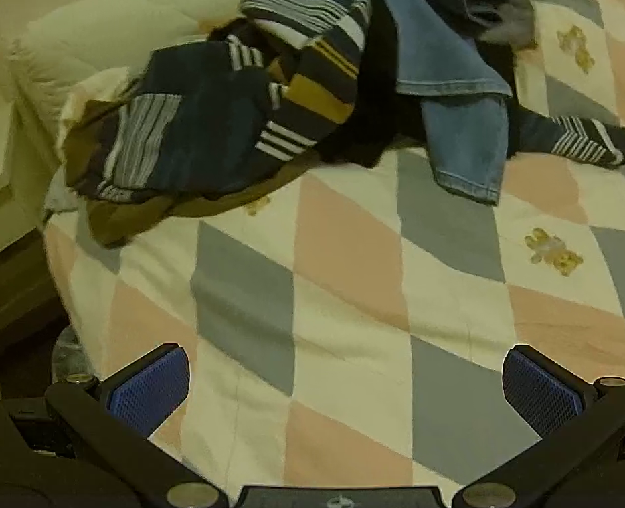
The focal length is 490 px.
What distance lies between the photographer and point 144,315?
0.581m

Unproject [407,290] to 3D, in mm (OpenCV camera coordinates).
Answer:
(102, 40, 538)

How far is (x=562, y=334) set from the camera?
462 mm

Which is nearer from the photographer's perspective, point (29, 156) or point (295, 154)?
point (295, 154)

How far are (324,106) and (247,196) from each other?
137 millimetres

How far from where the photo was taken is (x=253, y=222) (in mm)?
575

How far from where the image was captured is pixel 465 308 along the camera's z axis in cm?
51.4

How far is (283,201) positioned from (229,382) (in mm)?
214

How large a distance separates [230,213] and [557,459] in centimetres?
54.3

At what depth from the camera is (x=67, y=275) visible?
681mm

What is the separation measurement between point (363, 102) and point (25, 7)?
809 mm

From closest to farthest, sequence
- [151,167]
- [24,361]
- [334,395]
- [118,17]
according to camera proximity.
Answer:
[334,395] < [151,167] < [118,17] < [24,361]

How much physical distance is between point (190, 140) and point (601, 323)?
20.14 inches

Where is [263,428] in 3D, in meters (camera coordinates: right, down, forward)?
(-0.049, 0.171, 0.477)

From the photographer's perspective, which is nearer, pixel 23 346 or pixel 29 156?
pixel 29 156

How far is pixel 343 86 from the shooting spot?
52.6cm

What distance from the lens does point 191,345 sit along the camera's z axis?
0.552 metres

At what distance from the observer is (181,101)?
0.612m

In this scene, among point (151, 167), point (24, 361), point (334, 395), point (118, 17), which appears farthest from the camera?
point (24, 361)

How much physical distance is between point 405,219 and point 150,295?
0.319 m

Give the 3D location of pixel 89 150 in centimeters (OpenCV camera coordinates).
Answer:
(-33.1, -15.0, 68.4)

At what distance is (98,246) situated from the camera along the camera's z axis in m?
0.657
